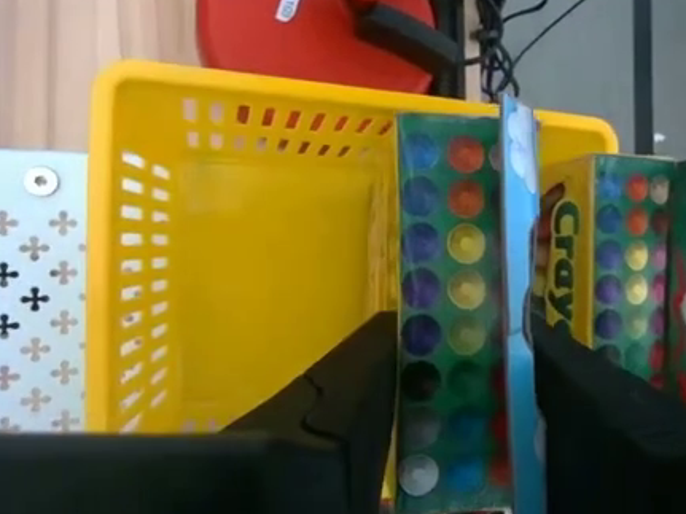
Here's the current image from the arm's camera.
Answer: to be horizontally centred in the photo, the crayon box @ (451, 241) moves left.
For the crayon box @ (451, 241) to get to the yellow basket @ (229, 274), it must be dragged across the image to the left.
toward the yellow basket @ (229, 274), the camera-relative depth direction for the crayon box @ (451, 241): farther
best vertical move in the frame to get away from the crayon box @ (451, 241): down
